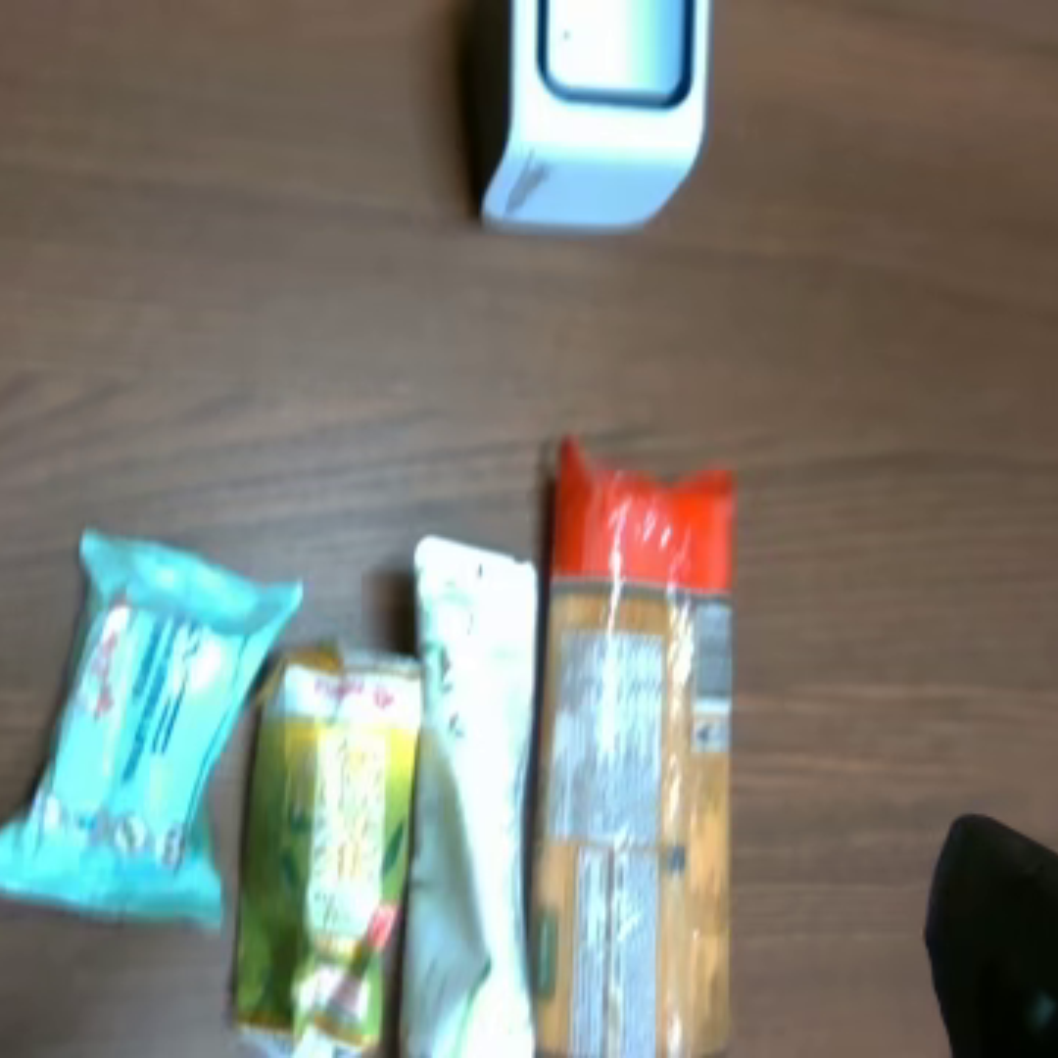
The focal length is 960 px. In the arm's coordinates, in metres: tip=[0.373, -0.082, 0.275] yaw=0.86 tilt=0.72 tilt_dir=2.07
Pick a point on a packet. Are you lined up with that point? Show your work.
Packet: pixel (104, 853)
Spot straight below the gripper: (191, 772)
Error right in the picture ≈ -0.027 m
Error up in the picture ≈ -0.026 m
Picture right, in the arm's axes = (cos(yaw), sin(yaw)) = (cos(0.86), sin(0.86)) = (0.652, 0.758)
Picture up, in the arm's axes = (-sin(yaw), cos(yaw)) = (-0.758, 0.652)
Move = error right × picture right + error up × picture up = -0.027 × (0.652, 0.758) + (-0.026) × (-0.758, 0.652) = (0.002, -0.037) m
Goal = tip + move = (0.373, -0.082) + (0.002, -0.037) = (0.375, -0.119) m
Length of the move = √(0.002² + (-0.037)²) = 0.037 m
Lined up (within 0.02 m)? 0.037 ≥ 0.02, so no
